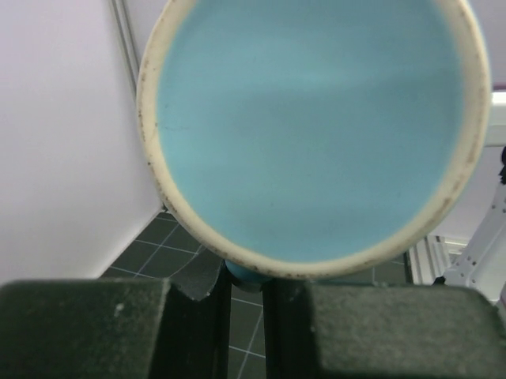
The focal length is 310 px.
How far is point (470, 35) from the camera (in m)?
0.068
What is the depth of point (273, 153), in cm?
7.5
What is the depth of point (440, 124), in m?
0.072
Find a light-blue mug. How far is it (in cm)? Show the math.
Location: (313, 130)
Endpoints: (142, 139), (483, 139)
Size in pixels = 483 − 142 = 341 px
Real size ≈ 7.8 cm
Depth = focal length × real size / size in pixels = 310 × 7.8 / 341 = 7.1 cm
